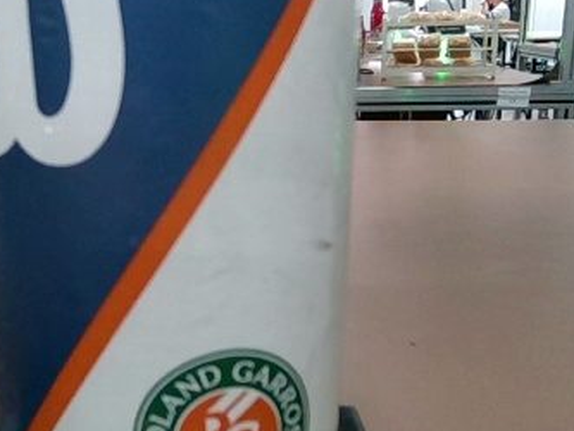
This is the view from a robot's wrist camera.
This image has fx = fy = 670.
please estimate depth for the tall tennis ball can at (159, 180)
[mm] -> Estimated at 92 millimetres.
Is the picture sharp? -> No, it is somewhat soft and grainy, and the edge of the nearby container is blurry.
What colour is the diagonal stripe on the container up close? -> The diagonal stripe is orange.
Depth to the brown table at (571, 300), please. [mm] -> Roughly 441 millimetres.
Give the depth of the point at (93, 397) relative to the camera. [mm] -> Looks like 101 millimetres.
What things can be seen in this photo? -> A large printed container is in front, with a brownish tabletop beside it and a white rack holding light brown items in the background.
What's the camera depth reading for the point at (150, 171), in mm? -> Depth: 92 millimetres.
